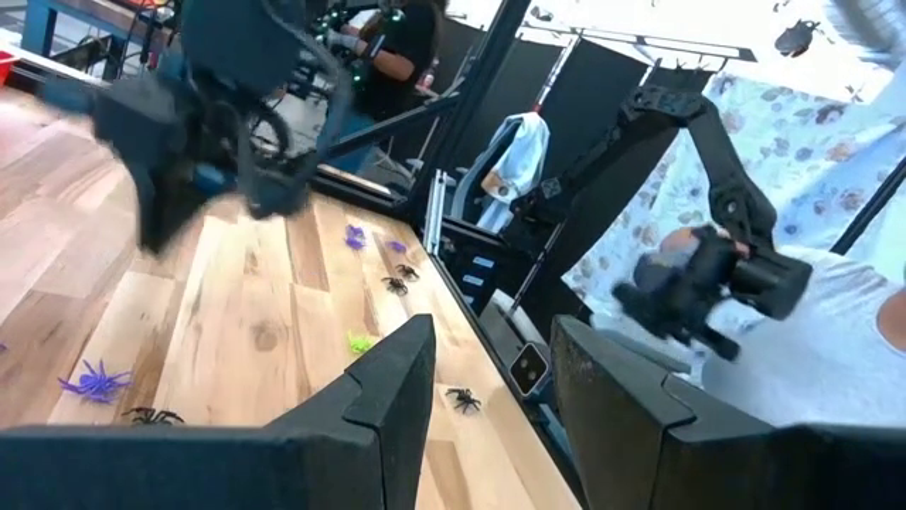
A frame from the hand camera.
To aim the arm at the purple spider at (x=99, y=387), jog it 8.7 inches to the left and 4.3 inches down.
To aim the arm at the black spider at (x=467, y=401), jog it 0.0 inches to the left and 8.6 inches down.
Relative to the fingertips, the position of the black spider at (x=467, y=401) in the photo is lower.
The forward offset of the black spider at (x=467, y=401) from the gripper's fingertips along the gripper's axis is 10.4 inches.
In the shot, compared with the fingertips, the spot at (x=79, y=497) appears lower.
